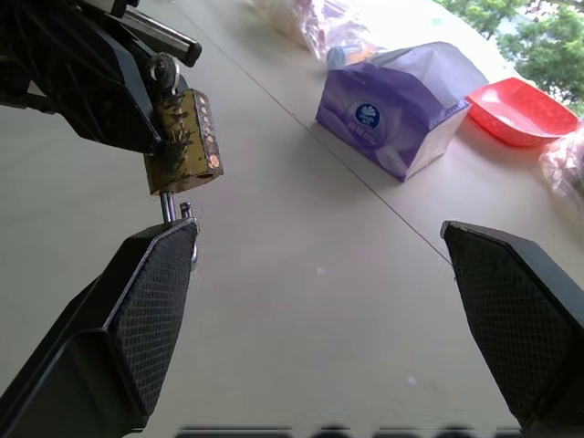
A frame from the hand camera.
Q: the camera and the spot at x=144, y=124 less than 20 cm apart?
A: yes
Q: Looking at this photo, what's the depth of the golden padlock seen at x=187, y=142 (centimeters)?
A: Estimated at 11.3 cm.
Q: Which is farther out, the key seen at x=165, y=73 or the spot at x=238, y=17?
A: It's the spot at x=238, y=17.
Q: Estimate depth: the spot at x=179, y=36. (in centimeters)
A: 17.0 cm or so.
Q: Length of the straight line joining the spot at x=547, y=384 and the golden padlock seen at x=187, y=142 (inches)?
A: Roughly 4.2 in.
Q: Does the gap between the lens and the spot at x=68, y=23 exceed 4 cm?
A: yes
